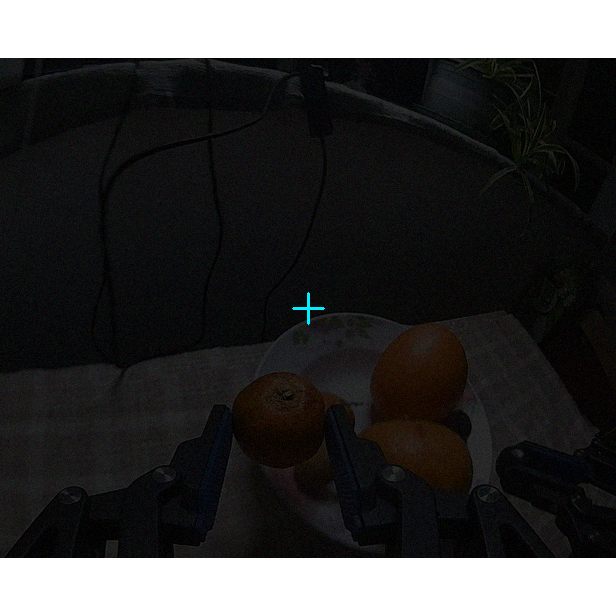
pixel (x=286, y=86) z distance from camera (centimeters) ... 23.1
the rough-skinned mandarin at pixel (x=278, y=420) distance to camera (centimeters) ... 10.7
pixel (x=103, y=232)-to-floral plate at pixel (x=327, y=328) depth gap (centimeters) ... 10.0
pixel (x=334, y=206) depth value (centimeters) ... 34.8
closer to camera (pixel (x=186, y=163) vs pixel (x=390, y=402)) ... pixel (x=390, y=402)
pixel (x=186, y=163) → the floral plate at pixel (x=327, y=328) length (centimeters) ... 19.2
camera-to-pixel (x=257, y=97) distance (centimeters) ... 23.0
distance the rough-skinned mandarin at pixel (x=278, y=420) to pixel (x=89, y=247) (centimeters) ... 27.7
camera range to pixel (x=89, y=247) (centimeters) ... 26.2
